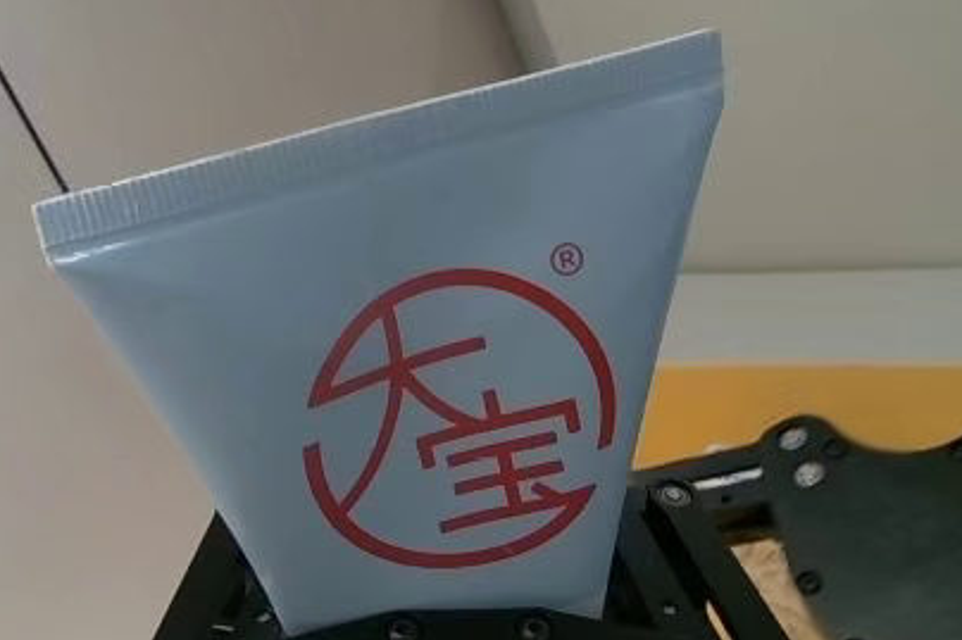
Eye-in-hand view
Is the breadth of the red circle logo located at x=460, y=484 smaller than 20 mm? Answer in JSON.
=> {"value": false}
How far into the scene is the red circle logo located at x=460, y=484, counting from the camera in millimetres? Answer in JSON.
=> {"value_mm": 110}
